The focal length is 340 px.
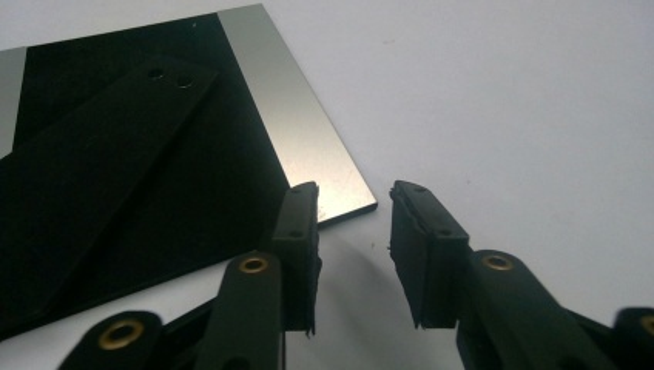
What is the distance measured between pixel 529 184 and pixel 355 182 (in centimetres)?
7.8

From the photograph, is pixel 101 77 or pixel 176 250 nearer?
pixel 176 250

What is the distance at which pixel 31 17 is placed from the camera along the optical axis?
20.1 cm

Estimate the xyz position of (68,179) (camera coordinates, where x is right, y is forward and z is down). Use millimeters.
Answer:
(-107, 138, -2)

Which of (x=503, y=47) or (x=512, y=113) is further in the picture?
(x=503, y=47)

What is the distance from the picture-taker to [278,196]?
0.440ft

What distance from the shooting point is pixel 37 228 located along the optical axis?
125 mm

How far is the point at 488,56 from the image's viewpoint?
0.199 meters

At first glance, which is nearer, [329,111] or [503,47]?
[329,111]

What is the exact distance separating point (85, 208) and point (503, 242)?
0.542 feet

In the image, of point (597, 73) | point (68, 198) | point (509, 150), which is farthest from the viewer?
point (597, 73)

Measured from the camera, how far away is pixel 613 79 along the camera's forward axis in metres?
0.192

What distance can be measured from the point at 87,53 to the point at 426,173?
0.634ft

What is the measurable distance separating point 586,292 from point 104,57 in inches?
9.88

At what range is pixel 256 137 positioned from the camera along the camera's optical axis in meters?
0.156

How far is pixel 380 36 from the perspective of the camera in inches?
8.10

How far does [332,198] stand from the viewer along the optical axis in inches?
5.45

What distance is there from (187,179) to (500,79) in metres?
0.173

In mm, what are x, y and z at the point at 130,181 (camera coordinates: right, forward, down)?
(-82, 139, -1)

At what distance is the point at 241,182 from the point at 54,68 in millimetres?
129

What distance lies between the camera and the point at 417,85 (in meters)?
0.182

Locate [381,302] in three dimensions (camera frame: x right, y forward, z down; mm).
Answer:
(19, 115, 41)

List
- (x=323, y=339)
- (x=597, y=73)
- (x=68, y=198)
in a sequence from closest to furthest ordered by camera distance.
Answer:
(x=323, y=339), (x=68, y=198), (x=597, y=73)
